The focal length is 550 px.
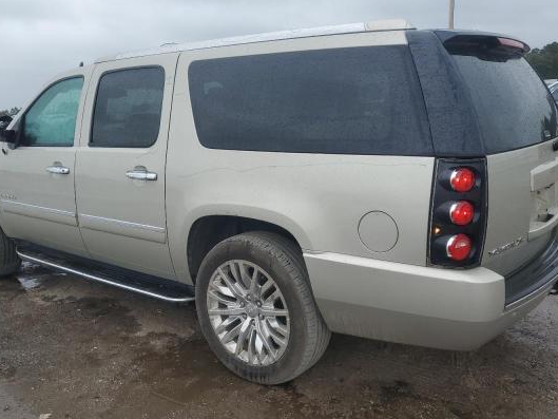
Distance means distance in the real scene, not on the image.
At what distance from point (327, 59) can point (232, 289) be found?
1.33 metres

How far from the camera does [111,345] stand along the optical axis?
3.59 meters

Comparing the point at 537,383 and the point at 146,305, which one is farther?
the point at 146,305

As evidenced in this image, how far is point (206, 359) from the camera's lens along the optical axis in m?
3.38

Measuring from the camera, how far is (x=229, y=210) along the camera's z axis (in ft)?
9.64

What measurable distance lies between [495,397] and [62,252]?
10.6ft

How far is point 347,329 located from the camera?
2728 millimetres

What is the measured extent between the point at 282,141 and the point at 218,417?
143 centimetres

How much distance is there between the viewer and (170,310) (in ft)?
13.7

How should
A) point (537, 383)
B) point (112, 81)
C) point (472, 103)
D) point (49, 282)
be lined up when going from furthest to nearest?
point (49, 282)
point (112, 81)
point (537, 383)
point (472, 103)

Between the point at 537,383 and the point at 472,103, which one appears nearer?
the point at 472,103

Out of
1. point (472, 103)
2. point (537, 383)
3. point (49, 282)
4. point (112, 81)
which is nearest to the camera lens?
point (472, 103)

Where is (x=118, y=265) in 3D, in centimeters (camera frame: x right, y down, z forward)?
(-114, 40, 385)

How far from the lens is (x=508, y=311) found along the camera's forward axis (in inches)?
97.8

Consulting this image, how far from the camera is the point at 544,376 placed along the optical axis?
312cm

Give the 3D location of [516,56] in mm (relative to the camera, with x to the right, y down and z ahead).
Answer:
(1314, -849, 3063)

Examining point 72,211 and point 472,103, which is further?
point 72,211

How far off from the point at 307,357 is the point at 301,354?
0.04 metres

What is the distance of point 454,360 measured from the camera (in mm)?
3333

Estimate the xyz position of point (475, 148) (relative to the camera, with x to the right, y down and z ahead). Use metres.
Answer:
(0.82, -0.26, 2.32)

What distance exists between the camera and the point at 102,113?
147 inches

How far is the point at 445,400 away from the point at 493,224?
1042mm

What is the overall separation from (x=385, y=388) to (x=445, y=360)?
0.52m
